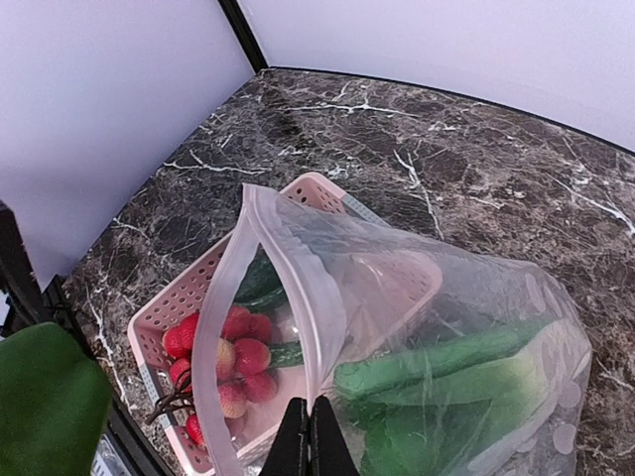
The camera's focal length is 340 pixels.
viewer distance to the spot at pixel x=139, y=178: 705mm
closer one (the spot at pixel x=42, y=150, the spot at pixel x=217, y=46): the spot at pixel x=42, y=150
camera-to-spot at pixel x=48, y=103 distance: 482mm
